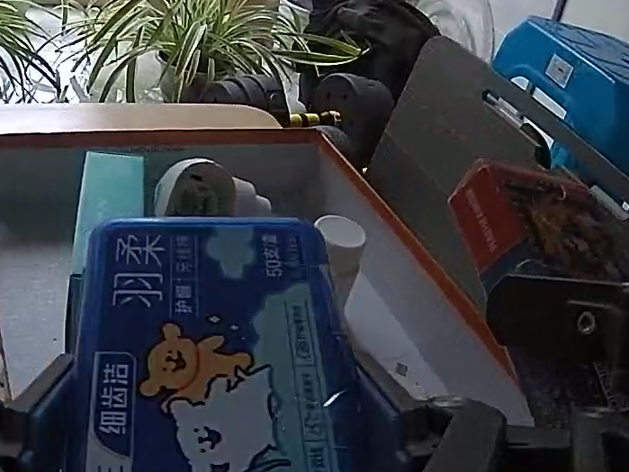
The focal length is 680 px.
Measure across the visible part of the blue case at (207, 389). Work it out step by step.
Real size ≈ 5.6 cm
Edges: (73, 387), (357, 392)
Size in pixels = √((357 − 73)² + (392 − 387)²) = 284 px
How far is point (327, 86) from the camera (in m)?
1.29
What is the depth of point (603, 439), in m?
0.08
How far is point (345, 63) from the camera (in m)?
1.36
